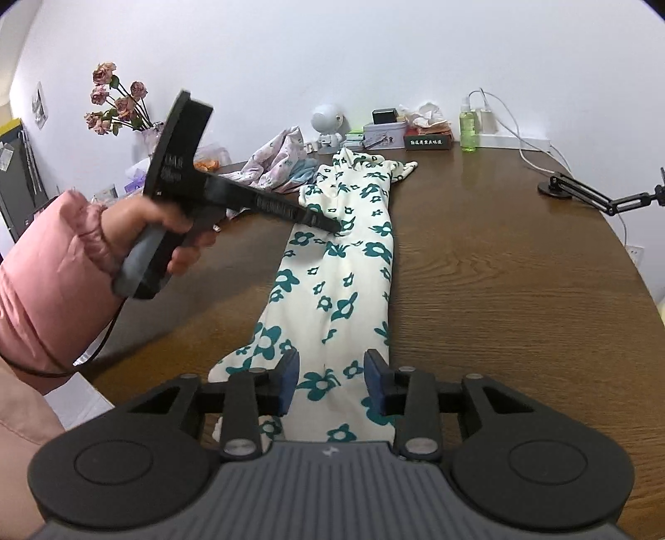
How far away does the spot at pixel (397, 79) sit from the point where this was shot? Measure in centimetres. Just the number.

63.1

How far away does the spot at pixel (92, 120) sit from the point where this was shot? Measure in centimetres. Just the number.

79.7

How far away does the spot at pixel (101, 308) sit from the point where this was shot? Measure in centimetres. Just the number.

22.3

